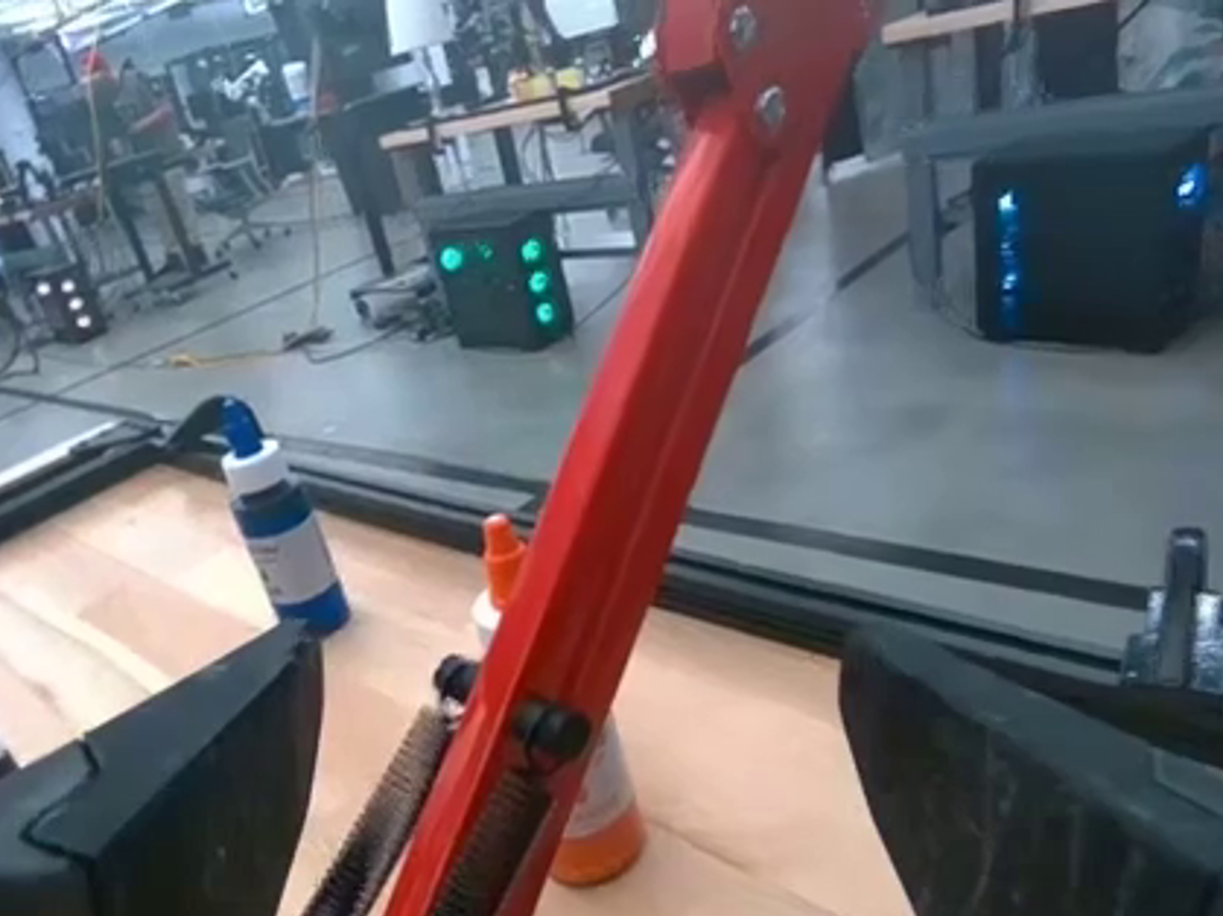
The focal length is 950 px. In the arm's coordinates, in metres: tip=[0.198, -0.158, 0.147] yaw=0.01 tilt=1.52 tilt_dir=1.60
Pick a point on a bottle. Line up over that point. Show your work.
Bottle: pixel (281, 529)
Spot straight below the gripper: below the image
Gap right in the image ~ -0.139 m
Gap up in the image ~ 0.301 m
Image right, in the arm's axes = (cos(yaw), sin(yaw)) = (cos(0.01), sin(0.01)) = (1.000, 0.010)
Image up, in the arm's axes = (-sin(yaw), cos(yaw)) = (-0.010, 1.000)
Move = gap right * image right + gap up * image up = -0.139 * (1.000, 0.010) + 0.301 * (-0.010, 1.000) = (-0.142, 0.300) m
Goal = tip + move = (0.198, -0.158) + (-0.142, 0.300) = (0.056, 0.142) m
Length of the move = sqrt((-0.142)**2 + 0.300**2) = 0.332 m
Lined up before moving (within 0.02 m)? 0.332 >= 0.02, so no
